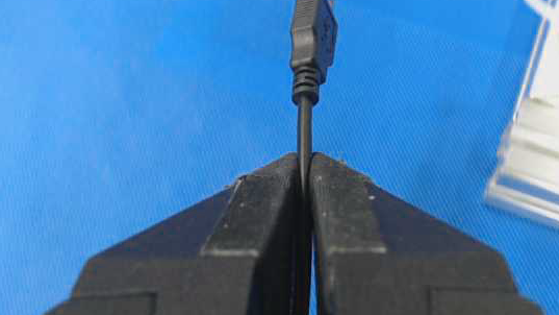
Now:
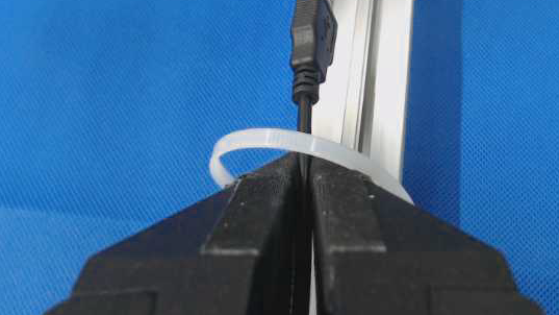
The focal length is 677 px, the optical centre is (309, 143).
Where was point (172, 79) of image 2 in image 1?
out of view
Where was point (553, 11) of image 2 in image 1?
out of view
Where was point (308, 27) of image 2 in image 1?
moved
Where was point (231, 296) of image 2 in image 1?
on the gripper
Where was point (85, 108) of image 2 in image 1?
out of view
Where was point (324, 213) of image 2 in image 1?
on the gripper
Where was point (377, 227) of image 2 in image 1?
on the gripper
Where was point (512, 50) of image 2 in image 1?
out of view
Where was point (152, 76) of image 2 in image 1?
out of view
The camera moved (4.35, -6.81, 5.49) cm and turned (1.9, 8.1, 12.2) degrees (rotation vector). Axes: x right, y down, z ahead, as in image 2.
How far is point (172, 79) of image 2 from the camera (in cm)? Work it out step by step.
Same point in image 1: out of view, so can't triangulate
Depth ≈ 24.2 cm
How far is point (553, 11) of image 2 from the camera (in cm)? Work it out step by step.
Same point in image 1: out of view, so can't triangulate
Depth ≈ 25.7 cm
